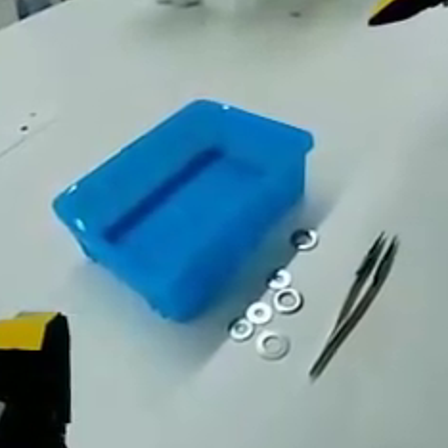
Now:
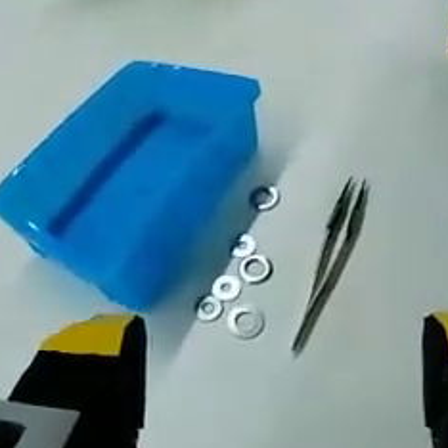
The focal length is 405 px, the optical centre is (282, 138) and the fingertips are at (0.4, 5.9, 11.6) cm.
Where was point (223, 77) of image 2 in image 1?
[280, 126]
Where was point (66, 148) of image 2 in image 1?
[129, 169]
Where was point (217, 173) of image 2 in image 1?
[265, 212]
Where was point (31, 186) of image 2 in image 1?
[93, 197]
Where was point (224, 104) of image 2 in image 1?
[279, 151]
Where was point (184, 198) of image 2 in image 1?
[234, 231]
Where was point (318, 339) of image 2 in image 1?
[335, 368]
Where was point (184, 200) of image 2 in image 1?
[234, 232]
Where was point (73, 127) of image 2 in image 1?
[138, 151]
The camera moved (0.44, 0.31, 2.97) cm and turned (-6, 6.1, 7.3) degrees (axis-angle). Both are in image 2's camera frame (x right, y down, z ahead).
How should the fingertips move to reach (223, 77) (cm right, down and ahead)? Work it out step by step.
Match in image 1: (280, 126)
Lens distortion: too large to triangulate
Estimated depth ≈ 28.2 cm
Right of the camera = (x − centre x) × depth ÷ focal length = (223 − 282) × 28.2 ÷ 405 = -4.1 cm
Down from the camera = (y − centre y) × depth ÷ focal length = (77 − 138) × 28.2 ÷ 405 = -4.2 cm
From the fingertips = (right, down, depth) − fingertips = (-4.1, -4.2, 28.2) − (0.4, 5.9, 11.6) = (-4.5, -10.1, 16.6) cm
Is that point where the fingertips would close? no
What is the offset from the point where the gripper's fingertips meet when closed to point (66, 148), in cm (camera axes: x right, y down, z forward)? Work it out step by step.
Match in image 1: (129, 169)
Lens distortion: too large to triangulate
Estimated depth ≈ 25.8 cm
Right of the camera ≈ -15.3 cm
Down from the camera ≈ 0.7 cm
From the fingertips = (right, down, depth) − fingertips = (-15.3, 0.7, 25.8) − (0.4, 5.9, 11.6) = (-15.7, -5.2, 14.2) cm
Is that point where the fingertips would close? no
